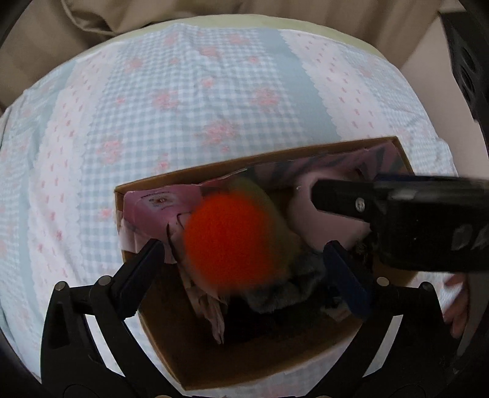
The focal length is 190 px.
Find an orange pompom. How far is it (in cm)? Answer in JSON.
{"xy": [228, 232], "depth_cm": 13.0}
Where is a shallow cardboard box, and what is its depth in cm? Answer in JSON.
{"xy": [182, 340], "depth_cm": 11.8}
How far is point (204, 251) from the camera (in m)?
0.13
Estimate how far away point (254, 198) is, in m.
0.14
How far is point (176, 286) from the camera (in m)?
0.16
